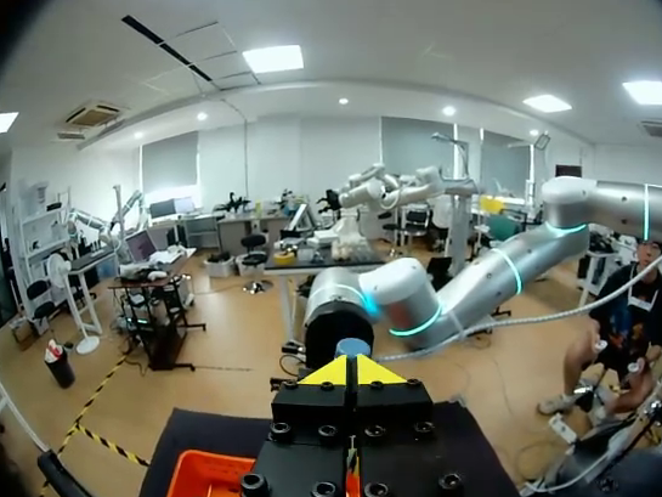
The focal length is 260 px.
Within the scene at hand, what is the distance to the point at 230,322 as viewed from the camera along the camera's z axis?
2.23 meters

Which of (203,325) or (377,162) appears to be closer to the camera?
(203,325)

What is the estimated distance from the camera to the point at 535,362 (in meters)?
1.35

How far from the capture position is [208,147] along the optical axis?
4.62 meters

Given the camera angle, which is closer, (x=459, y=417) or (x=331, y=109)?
(x=459, y=417)

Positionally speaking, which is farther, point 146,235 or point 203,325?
point 203,325

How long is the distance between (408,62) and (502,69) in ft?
3.59

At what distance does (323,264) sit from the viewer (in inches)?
58.54

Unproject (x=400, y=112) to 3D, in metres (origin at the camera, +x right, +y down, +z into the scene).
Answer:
(1.238, -2.552, 4.201)

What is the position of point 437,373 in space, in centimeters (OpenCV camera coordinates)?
(71.2, 84.5, 148.6)

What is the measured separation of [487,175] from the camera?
4888mm

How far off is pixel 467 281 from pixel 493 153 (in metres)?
6.00

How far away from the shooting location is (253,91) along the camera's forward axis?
2.91 m

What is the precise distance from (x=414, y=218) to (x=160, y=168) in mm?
5335

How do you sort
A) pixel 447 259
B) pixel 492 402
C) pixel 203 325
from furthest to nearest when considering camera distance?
pixel 447 259, pixel 203 325, pixel 492 402

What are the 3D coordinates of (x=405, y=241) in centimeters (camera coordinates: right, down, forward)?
(134.8, -13.8, 457.5)

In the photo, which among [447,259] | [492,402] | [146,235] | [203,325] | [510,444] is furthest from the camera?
[447,259]

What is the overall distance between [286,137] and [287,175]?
2.444 ft

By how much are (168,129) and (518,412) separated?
20.094ft

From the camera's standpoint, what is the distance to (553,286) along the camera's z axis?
2547 millimetres

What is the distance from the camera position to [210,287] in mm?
3043

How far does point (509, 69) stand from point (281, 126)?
3961 millimetres

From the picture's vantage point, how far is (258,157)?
183.13 inches
